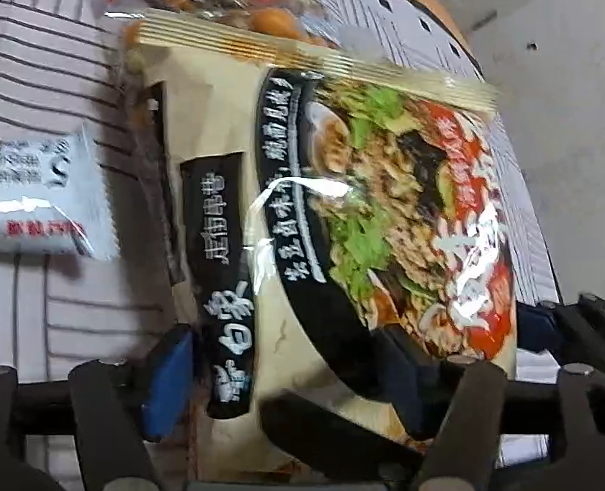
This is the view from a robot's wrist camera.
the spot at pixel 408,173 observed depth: 16.5 cm.
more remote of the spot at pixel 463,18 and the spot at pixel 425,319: The spot at pixel 463,18.
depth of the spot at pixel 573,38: 147.4 cm.
